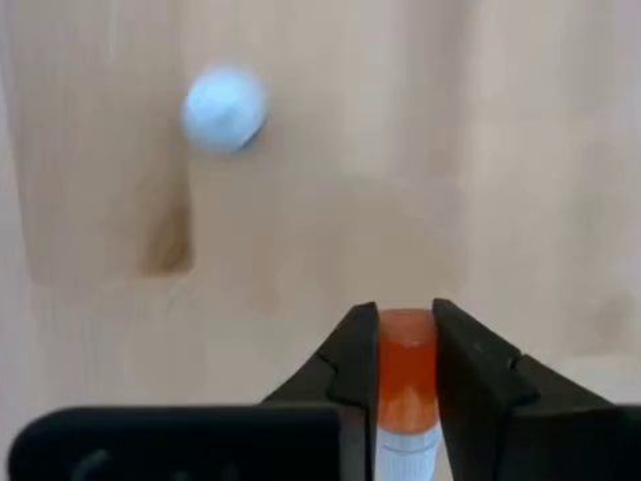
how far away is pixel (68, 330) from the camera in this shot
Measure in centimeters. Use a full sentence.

Looking through the camera, pixel (68, 330) is about 14.0 centimeters away.

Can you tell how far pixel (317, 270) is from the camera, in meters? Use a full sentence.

Relative to the camera, pixel (317, 270) sits at a depth of 0.150 meters.

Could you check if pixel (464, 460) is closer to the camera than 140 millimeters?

Yes

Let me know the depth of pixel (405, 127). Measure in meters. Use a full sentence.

The estimated depth of pixel (405, 127) from the camera is 0.145 meters.

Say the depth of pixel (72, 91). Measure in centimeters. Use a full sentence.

In camera coordinates, pixel (72, 91) has a depth of 12.9 centimeters.

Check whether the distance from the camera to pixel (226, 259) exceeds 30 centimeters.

No

